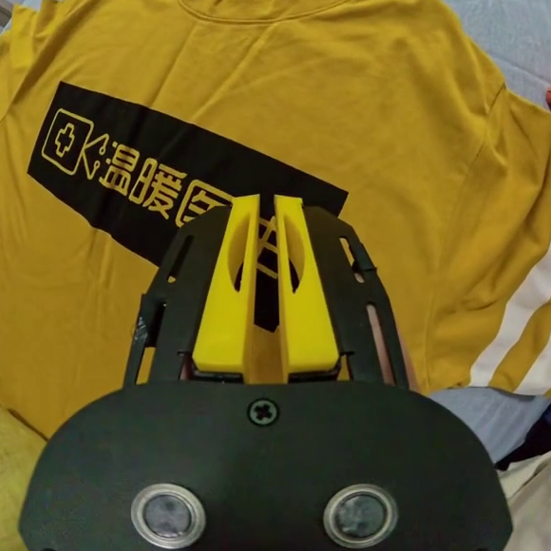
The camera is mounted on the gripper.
How far back from the lens is the spot at <312, 165>? Roughly is fine. Answer in a sentence. The distance between the lens and the spot at <312, 165> is 160mm.
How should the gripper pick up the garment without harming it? Pinch a fold of fabric gently
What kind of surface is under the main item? It lies on a soft, pale grey-blue cloth surface, with other fabric around it.
How far is the spot at <447, 323> from where the picture was taken? Roughly is fine. Tell me briefly. The spot at <447, 323> lies at roughly 169mm from the camera.
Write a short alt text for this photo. A black and yellow gripper reaches over a yellow shirt with a dark printed panel and white stripes.
how far is it the spot at <228, 14> to the spot at <440, 196>
Roughly is fine. Answer in a sentence. The vector from the spot at <228, 14> to the spot at <440, 196> has a length of 216mm.
